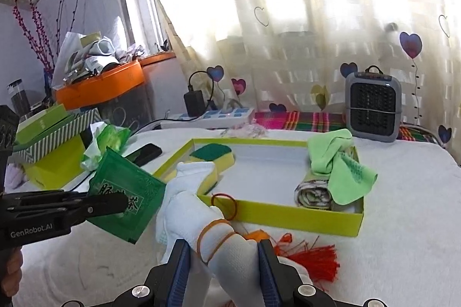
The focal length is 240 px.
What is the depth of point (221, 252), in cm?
10.7
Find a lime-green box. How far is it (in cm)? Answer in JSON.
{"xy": [265, 174], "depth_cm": 33.8}
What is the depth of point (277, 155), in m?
0.36
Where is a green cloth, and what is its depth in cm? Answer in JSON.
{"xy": [350, 179], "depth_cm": 20.9}
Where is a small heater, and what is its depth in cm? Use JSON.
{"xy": [371, 95], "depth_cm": 34.7}
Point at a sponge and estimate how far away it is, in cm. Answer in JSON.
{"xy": [218, 153], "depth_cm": 35.7}
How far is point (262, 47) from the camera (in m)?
0.48
